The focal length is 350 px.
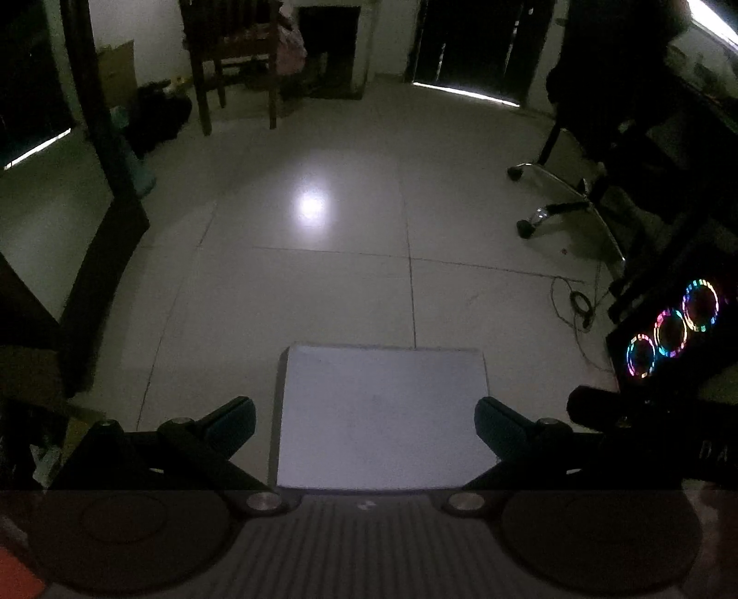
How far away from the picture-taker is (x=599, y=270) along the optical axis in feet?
3.326

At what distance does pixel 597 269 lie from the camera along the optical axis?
3.330 ft

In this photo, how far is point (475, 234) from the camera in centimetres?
102.1

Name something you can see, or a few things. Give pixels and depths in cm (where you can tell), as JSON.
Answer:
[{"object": "white flat box", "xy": [383, 415], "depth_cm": 54.9}, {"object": "wooden chair", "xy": [235, 55]}]

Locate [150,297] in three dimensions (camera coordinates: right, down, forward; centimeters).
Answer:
(-58.6, -4.2, 77.3)

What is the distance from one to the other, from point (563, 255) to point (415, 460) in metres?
0.881

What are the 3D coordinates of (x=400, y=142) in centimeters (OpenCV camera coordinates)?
(10.8, -70.6, 130.0)

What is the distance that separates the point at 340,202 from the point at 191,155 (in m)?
0.697

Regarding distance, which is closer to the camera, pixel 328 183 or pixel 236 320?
pixel 236 320

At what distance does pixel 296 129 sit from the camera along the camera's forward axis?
128.4 cm

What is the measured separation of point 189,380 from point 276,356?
0.670ft

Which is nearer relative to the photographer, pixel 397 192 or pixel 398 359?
pixel 398 359

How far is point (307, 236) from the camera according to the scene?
0.932 metres

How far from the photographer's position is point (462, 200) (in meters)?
1.113

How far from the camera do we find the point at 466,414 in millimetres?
567

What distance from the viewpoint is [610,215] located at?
102.9cm

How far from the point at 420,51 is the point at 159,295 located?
6.467 ft

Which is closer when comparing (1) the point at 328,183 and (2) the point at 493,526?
(2) the point at 493,526
